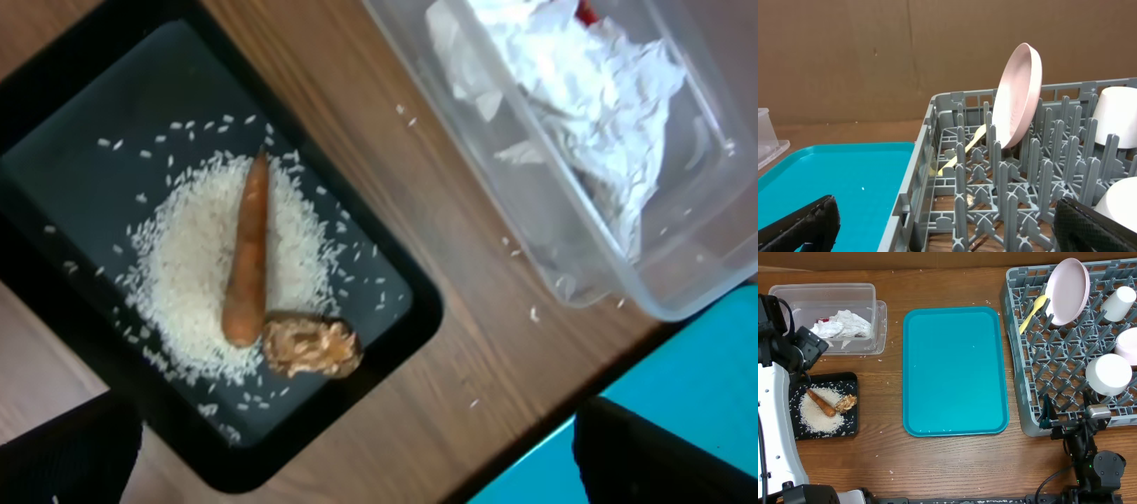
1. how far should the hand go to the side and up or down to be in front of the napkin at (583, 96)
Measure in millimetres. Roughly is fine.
The horizontal and vertical correction to target the napkin at (583, 96) is 136 millimeters right and 37 millimeters up.
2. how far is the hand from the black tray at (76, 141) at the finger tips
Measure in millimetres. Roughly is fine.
The separation between the fingertips and the black tray at (76, 141) measures 281 millimeters.
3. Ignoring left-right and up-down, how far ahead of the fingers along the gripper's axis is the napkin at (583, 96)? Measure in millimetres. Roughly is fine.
The gripper's remaining advance to be level with the napkin at (583, 96) is 218 millimeters.
